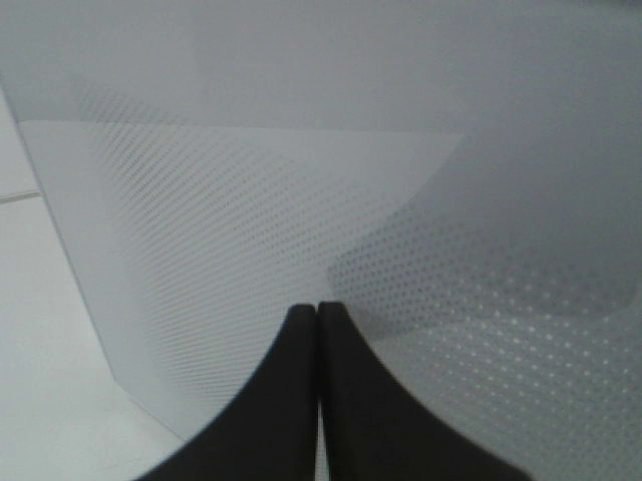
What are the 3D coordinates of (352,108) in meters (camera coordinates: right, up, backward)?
(0.007, 0.023, -0.102)

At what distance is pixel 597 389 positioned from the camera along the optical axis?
0.09 metres

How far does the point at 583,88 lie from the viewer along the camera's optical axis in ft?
0.25

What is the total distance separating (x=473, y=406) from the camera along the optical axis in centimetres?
11.1

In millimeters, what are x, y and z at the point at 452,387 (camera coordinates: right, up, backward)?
(30, -38, -113)

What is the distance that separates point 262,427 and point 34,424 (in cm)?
27.7

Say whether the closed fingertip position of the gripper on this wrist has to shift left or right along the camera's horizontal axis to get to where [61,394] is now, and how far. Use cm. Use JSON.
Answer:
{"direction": "left", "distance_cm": 15.4}

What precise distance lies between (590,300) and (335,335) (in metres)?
0.05

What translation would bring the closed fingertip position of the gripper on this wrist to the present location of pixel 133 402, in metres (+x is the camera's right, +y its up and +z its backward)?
(-0.109, -0.077, -0.173)

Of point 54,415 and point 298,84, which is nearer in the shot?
point 298,84

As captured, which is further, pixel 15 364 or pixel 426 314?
pixel 15 364

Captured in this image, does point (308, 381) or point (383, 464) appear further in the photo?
point (308, 381)

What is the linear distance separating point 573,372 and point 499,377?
1.5cm

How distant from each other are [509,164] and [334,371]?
0.05m

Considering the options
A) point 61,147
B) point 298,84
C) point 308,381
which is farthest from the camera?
point 61,147

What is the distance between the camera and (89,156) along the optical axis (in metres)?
0.17

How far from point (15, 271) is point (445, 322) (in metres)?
0.38

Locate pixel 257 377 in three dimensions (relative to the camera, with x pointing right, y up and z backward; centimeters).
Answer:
(-1.1, -2.8, -8.6)

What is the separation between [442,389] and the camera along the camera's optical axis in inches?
4.53

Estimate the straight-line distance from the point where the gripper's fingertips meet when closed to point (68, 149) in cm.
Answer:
12.2

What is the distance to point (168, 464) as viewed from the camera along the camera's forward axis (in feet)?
0.21

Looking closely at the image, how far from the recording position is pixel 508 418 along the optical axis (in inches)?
4.20

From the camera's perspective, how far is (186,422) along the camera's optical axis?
0.831 feet

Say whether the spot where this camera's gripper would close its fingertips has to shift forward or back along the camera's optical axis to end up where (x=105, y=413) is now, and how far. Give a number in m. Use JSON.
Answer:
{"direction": "forward", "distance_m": 0.168}

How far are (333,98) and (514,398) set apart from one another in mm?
73

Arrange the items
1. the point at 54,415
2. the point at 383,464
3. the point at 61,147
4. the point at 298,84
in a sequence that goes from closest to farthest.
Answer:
the point at 383,464 → the point at 298,84 → the point at 61,147 → the point at 54,415

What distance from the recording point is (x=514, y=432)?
4.24 inches
